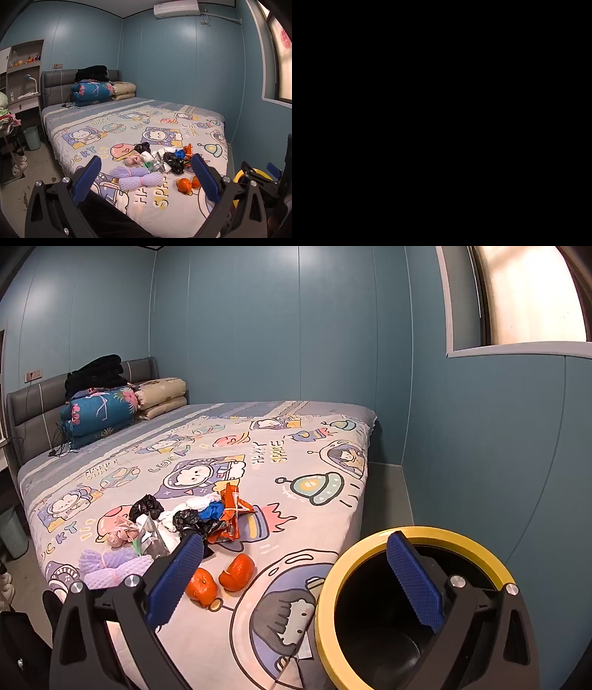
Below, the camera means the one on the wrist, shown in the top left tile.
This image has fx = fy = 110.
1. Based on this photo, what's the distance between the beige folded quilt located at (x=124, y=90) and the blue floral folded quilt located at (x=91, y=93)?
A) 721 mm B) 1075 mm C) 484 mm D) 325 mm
A) 721 mm
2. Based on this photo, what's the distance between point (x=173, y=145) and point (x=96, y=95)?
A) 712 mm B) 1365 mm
B) 1365 mm
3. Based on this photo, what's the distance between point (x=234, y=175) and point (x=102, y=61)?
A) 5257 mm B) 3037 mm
B) 3037 mm
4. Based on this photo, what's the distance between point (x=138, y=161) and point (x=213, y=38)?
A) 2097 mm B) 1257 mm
A) 2097 mm
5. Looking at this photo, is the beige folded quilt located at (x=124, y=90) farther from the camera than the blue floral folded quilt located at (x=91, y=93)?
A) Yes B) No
A) Yes
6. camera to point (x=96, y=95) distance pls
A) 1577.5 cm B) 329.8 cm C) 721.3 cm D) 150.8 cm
D) 150.8 cm
